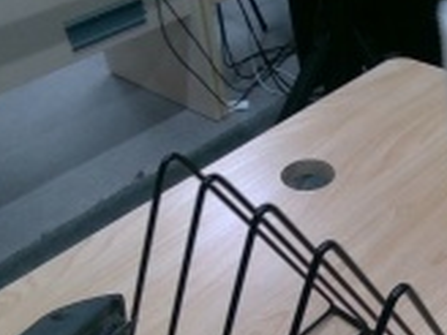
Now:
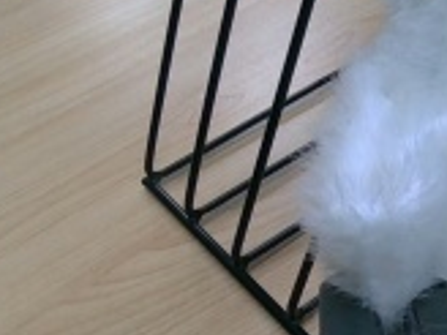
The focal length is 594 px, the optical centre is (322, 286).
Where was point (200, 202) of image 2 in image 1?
out of view
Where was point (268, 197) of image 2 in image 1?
out of view
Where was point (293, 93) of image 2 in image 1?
out of view
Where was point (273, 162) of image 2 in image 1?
out of view
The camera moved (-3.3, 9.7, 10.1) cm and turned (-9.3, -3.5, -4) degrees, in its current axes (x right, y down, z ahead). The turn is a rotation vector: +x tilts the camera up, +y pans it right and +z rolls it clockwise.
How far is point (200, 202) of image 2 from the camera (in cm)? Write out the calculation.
Same point in image 1: out of view, so can't triangulate
Estimated depth ≈ 24.3 cm
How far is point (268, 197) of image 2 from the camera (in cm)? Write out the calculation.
Same point in image 1: out of view, so can't triangulate
Estimated depth ≈ 24.3 cm
